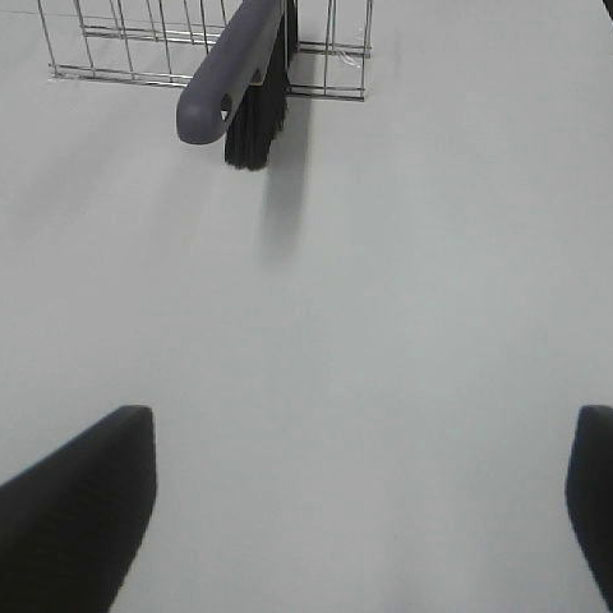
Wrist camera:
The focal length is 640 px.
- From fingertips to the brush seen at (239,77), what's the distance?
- 13.3 inches
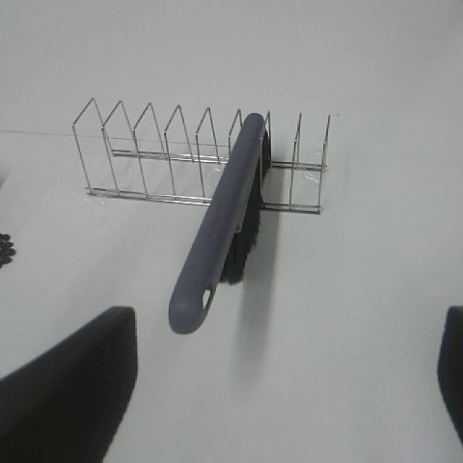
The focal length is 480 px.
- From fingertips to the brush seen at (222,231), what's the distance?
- 11.9 inches
